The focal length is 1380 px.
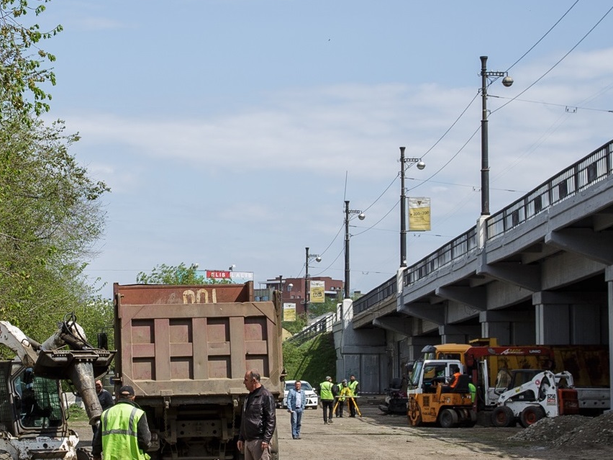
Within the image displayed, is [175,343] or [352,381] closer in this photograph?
[175,343]

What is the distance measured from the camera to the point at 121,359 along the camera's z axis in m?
20.5

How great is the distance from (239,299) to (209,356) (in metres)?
2.45

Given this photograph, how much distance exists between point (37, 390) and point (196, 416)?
7.94 feet

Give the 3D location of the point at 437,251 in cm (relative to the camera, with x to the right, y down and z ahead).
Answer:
(698, 114, 7293)

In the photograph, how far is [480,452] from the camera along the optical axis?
3428 cm

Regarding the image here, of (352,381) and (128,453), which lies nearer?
(128,453)

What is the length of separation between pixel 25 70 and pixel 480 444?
27469mm

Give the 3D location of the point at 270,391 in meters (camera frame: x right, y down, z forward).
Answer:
(-0.52, 2.35, 20.06)

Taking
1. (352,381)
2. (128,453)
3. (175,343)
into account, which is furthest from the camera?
(352,381)

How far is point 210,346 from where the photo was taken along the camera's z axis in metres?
20.9

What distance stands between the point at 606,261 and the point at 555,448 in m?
11.9

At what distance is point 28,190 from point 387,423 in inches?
991

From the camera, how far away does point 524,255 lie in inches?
2224

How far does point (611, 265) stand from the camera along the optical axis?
1802 inches

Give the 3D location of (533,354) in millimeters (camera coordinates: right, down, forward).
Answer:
(8309, 4564, 49877)

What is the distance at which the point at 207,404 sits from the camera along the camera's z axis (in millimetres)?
21092

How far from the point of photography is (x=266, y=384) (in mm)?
20701

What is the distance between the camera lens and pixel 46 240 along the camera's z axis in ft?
129

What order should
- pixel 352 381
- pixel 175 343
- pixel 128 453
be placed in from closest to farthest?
pixel 128 453 → pixel 175 343 → pixel 352 381

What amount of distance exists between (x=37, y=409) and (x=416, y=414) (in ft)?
104

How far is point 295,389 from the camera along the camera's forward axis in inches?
1819
